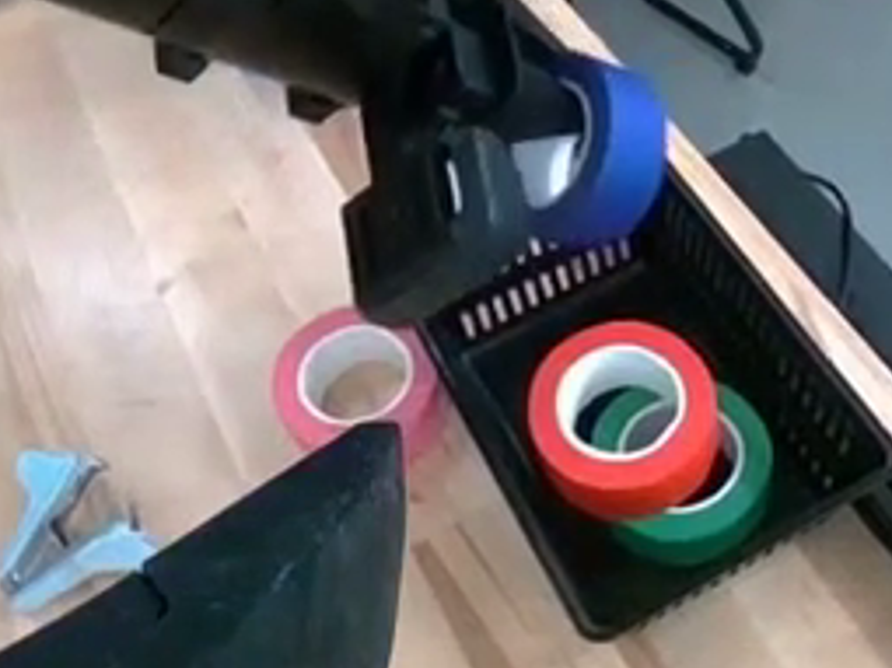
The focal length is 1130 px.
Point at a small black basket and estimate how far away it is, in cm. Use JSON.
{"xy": [669, 274], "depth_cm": 44.5}
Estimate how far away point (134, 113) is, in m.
0.546
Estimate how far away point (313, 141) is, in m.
0.524
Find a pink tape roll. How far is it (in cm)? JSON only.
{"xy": [334, 344], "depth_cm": 43.3}
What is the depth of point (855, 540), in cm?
38.9
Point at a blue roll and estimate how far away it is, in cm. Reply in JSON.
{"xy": [592, 169], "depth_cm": 34.9}
